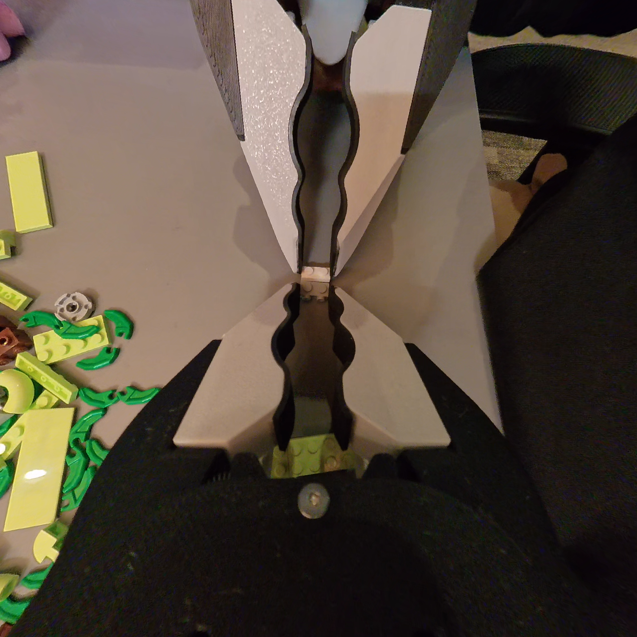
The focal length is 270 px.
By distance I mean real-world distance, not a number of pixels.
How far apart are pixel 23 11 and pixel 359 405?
32.1 cm

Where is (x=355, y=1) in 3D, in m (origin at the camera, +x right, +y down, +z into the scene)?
(0.014, -0.117, 0.098)

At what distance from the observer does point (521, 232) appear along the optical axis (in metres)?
0.146

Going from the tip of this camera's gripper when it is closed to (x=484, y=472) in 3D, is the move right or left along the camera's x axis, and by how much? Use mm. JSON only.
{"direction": "right", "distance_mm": 36}

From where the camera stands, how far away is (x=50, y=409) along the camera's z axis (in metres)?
0.124

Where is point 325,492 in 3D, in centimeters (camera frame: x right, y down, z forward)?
(0.1, 3.4, 5.2)

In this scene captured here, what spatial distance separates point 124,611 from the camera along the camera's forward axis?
0.125ft

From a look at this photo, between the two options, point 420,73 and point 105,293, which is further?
point 105,293

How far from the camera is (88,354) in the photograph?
13.5cm

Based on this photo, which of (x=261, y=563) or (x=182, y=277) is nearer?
(x=261, y=563)

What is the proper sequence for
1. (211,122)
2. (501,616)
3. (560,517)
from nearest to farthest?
1. (501,616)
2. (560,517)
3. (211,122)

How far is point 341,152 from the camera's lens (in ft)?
0.575

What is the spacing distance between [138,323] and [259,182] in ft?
0.314

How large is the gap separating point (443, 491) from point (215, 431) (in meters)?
0.053

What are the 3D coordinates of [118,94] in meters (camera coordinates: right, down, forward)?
(-0.127, -0.142, 0.169)

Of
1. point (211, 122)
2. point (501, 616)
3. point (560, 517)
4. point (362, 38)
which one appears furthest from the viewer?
point (211, 122)

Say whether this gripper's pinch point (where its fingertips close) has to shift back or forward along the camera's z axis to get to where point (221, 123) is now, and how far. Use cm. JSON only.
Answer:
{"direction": "forward", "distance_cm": 1.9}

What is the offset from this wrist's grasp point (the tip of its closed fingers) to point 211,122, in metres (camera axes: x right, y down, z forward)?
(-0.068, -0.111, 0.019)

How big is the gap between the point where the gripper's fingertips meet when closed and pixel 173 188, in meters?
0.107

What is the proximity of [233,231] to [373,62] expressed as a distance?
0.102 m

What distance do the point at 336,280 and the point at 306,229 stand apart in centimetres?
3.7

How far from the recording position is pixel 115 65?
0.568ft

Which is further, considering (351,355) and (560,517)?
(560,517)

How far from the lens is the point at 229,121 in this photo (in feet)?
0.566

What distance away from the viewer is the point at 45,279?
0.141 m

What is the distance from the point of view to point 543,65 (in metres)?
0.231

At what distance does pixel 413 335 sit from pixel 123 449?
0.450ft
